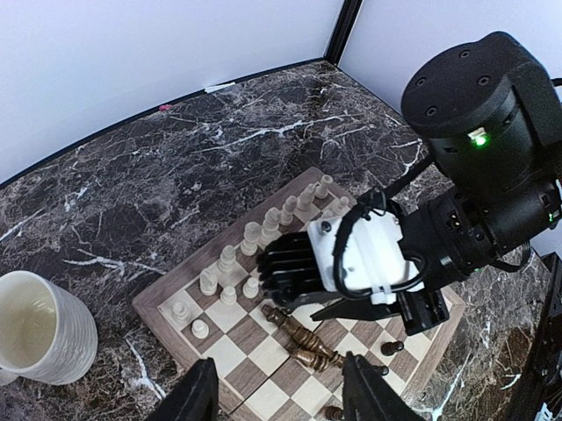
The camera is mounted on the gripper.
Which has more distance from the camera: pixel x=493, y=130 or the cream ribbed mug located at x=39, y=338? The cream ribbed mug located at x=39, y=338 is the farther one.
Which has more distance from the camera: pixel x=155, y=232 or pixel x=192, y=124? Pixel x=192, y=124 is the farther one.
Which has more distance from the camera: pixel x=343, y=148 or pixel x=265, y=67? Pixel x=265, y=67 is the farther one.
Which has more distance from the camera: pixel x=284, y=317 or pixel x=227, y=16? Pixel x=227, y=16 is the farther one.
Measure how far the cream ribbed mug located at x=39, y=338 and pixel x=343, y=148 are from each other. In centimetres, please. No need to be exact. 50 centimeters
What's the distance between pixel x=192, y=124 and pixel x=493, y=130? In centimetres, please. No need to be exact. Estimated: 42 centimeters.
